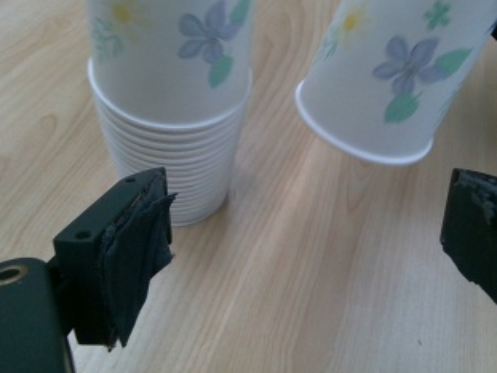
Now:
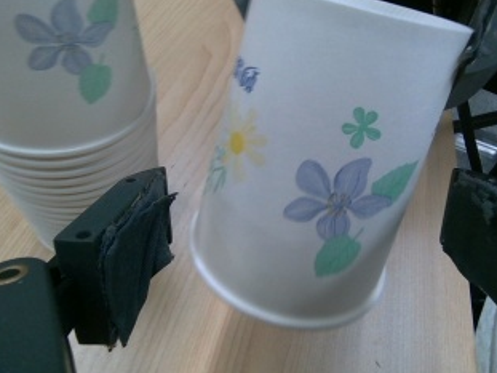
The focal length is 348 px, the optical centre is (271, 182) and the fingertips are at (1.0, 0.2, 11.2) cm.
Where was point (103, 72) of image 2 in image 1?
[227, 62]
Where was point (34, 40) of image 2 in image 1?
[188, 34]
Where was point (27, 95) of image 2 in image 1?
[169, 78]
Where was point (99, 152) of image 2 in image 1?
[205, 131]
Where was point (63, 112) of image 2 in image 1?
[190, 94]
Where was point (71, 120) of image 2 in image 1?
[194, 101]
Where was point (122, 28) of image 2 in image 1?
[247, 24]
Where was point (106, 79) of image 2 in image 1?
[228, 68]
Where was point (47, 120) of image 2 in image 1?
[177, 100]
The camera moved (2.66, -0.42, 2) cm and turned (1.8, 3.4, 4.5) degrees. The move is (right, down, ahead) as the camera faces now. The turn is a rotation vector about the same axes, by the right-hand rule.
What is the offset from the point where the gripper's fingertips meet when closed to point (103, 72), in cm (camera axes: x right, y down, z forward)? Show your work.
Match in image 1: (227, 62)
Lens distortion: small
Without the rotation = (227, 62) rotated by (-1.8, -3.4, -4.5) degrees = (198, 78)
Shift in x = 198 - 103 = 95 px
Pixels from centre = 198 - 271 = -73 px
Depth = (focal length * move right - pixels from centre * move ahead) / shift = (348 * 2.66 - (-73) * 2) / 95 = (925.68 - (-146)) / 95 = 1071.68 / 95 = 11.3 cm
Right of the camera = (x - centre x) * depth / focal length = (103 - 271) * 11.3 / 348 = -5.5 cm
Down from the camera = (y - centre y) * depth / focal length = (72 - 182) * 11.3 / 348 = -3.6 cm
From the fingertips = (right, down, depth) - fingertips = (-5.5, -3.6, 11.3) - (1.0, 0.2, 11.2) = (-6.5, -3.8, 0.1) cm
Between the fingers? no
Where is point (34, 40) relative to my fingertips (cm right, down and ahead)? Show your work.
Match in image 1: (188, 34)
Lens distortion: small
Without the rotation = (188, 34) rotated by (-1.8, -3.4, -4.5) degrees = (156, 52)
Shift in x = 156 - 34 = 122 px
Pixels from centre = 156 - 271 = -115 px
Depth = (focal length * move right - pixels from centre * move ahead) / shift = (348 * 2.66 - (-115) * 2) / 122 = (925.68 - (-230)) / 122 = 1155.68 / 122 = 9.5 cm
Right of the camera = (x - centre x) * depth / focal length = (34 - 271) * 9.5 / 348 = -6.5 cm
Down from the camera = (y - centre y) * depth / focal length = (40 - 182) * 9.5 / 348 = -3.9 cm
From the fingertips = (right, down, depth) - fingertips = (-6.5, -3.9, 9.5) - (1.0, 0.2, 11.2) = (-7.5, -4.1, -1.7) cm
Between the fingers? no
